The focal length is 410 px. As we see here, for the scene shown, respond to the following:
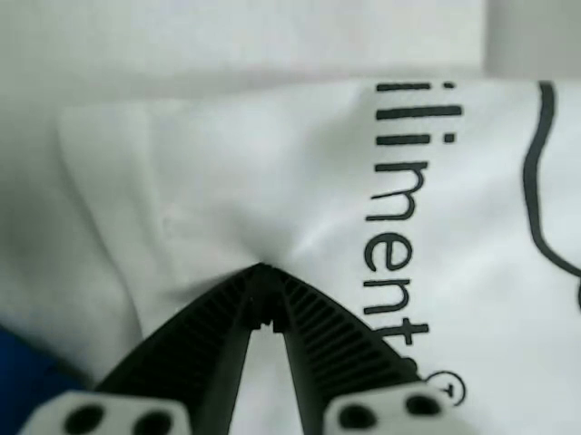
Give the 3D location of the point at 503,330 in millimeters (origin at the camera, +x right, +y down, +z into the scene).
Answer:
(80, 42, 154)

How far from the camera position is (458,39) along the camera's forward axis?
0.13 m

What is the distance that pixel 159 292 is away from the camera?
13.3cm

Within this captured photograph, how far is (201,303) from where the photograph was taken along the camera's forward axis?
0.11 meters

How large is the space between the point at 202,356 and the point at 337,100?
8.5cm

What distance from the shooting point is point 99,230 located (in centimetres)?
12.9

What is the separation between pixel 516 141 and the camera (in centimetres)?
13.7

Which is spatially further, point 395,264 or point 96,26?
point 395,264

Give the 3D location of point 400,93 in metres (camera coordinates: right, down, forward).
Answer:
(0.035, -0.040, 0.131)

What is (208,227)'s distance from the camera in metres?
0.13

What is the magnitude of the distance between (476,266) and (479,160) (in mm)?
38

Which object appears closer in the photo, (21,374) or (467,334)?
(21,374)

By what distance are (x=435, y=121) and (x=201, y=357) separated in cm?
10.1

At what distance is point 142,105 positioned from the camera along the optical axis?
4.85 inches

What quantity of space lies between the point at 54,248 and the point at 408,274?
11.7 centimetres

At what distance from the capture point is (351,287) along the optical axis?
144mm

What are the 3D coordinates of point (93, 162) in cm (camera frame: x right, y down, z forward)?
(-5.9, -1.7, 12.4)

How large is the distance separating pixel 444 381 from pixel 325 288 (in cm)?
6.0

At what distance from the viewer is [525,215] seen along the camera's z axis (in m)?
0.14

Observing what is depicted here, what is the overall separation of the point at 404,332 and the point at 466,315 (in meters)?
0.02
